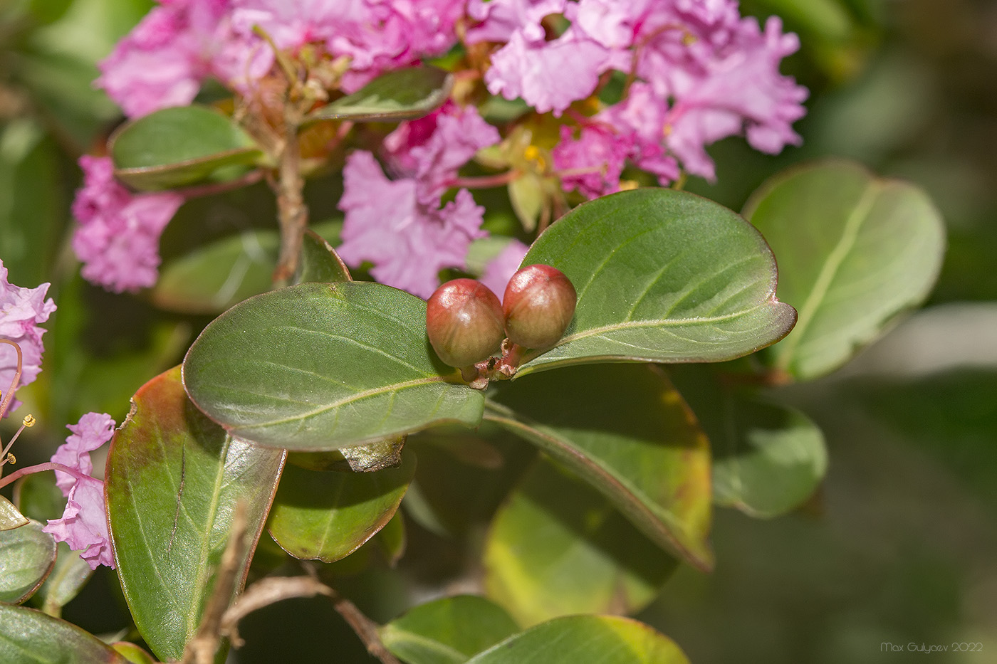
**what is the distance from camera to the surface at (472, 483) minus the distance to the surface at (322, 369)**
About 7.0 cm

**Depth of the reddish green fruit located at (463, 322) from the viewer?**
About 12.5 cm

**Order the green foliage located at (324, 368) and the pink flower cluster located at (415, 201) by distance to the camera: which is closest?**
The green foliage

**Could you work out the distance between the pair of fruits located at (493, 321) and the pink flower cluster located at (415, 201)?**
About 3.7 cm

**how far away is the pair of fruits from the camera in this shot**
About 12.7 cm

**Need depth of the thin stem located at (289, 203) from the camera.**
About 16.1 cm

